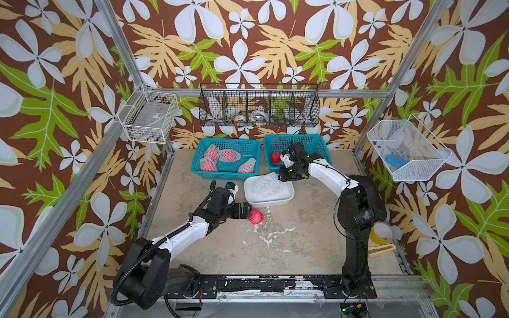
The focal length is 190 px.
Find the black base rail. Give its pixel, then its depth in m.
(332, 287), 0.754 m
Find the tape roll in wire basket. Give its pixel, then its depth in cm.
(240, 118), 97.6 cm
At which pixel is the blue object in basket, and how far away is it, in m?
(395, 160), 0.816 m
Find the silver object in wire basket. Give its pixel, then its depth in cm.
(258, 116), 98.4 cm
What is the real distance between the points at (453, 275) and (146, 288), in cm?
92.4
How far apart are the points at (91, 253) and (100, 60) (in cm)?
67.2
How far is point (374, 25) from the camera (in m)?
0.754
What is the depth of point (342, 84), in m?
0.936
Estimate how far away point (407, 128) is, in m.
0.853
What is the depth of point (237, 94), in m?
0.939
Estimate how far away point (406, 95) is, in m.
0.869
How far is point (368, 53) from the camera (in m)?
0.836
